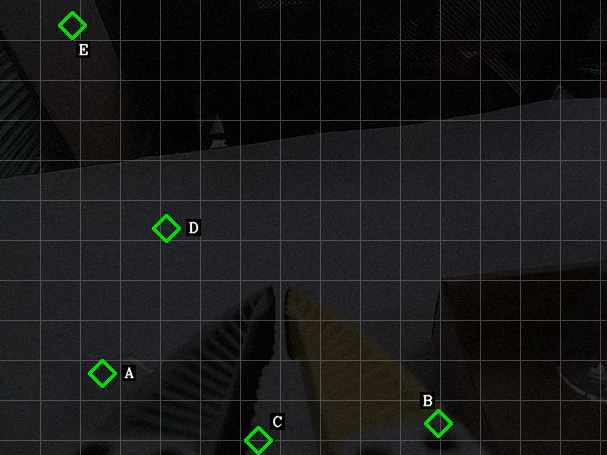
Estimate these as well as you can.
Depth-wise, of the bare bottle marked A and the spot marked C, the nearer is the spot marked C.
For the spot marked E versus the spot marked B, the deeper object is the spot marked E.
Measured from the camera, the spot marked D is 364 mm away.
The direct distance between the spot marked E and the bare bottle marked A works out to 1364 mm.
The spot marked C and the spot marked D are 203 mm apart.
